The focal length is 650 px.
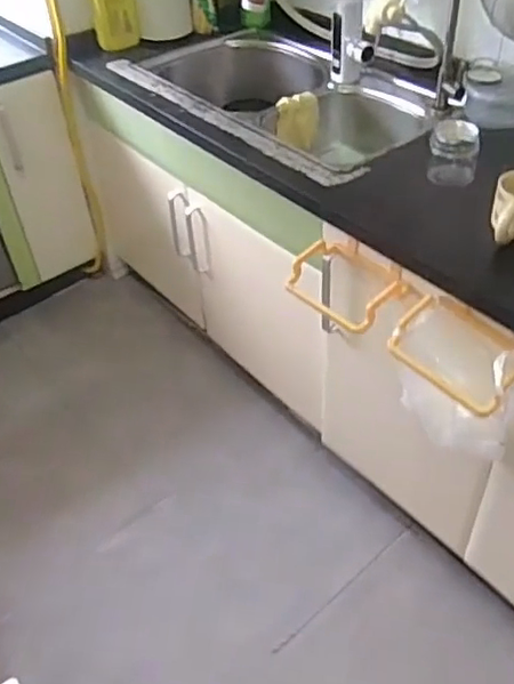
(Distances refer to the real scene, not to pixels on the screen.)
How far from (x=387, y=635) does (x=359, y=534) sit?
0.258m

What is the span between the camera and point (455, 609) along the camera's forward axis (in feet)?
4.425

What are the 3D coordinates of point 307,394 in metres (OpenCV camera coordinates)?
(0.118, 0.120, 1.525)

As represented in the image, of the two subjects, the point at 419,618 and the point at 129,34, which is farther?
the point at 129,34

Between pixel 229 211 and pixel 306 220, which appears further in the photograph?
pixel 229 211

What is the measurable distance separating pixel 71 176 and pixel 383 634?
1.466m

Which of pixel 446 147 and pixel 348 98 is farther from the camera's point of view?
pixel 348 98

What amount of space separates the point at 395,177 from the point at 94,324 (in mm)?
1218

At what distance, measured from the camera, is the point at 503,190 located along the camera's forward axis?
3.233ft

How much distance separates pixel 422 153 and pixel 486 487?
613 millimetres

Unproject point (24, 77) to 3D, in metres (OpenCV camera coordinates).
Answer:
(-0.626, -0.714, 1.713)

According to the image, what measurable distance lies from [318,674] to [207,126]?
1141 mm

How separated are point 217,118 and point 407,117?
0.418 m

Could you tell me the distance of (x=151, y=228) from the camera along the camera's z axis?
2060 millimetres

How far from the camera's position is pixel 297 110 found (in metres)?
1.477

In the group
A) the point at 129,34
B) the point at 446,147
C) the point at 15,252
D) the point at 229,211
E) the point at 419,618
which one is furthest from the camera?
the point at 15,252

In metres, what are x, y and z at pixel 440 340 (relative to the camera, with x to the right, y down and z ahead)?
(0.277, -0.003, 0.991)

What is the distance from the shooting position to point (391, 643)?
134.5 cm

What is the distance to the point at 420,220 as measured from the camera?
3.678 ft

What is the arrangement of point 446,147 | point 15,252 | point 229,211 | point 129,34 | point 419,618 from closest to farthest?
point 446,147 < point 419,618 < point 229,211 < point 129,34 < point 15,252

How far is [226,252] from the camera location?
155.5 centimetres

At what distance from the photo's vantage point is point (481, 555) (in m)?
1.317

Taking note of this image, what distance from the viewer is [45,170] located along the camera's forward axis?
1864 mm
